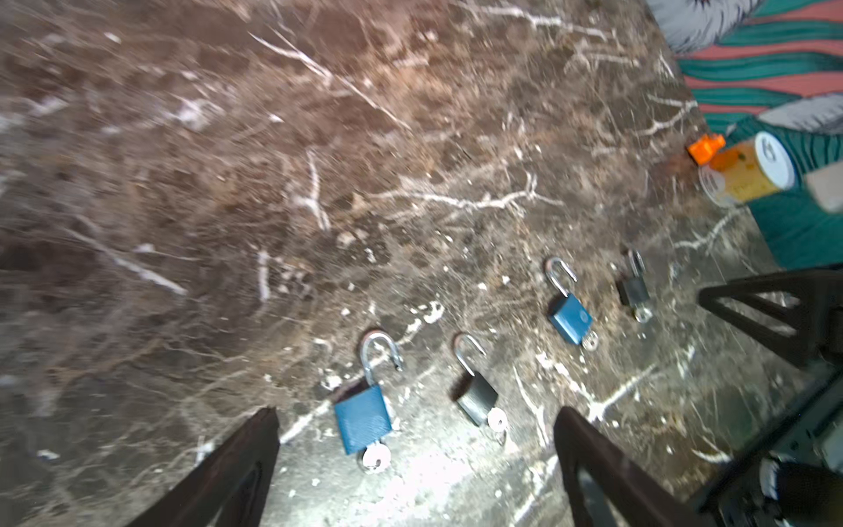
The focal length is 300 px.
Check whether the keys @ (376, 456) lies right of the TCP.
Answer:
No
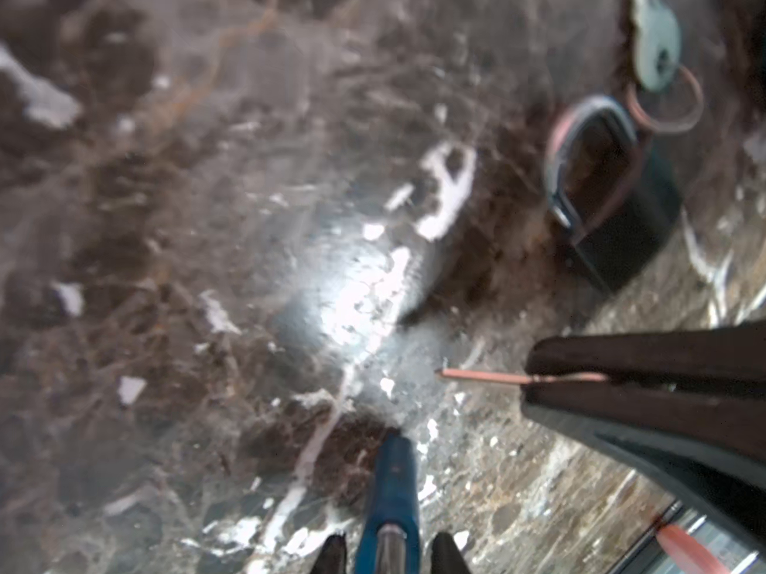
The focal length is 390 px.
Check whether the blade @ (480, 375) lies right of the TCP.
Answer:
Yes
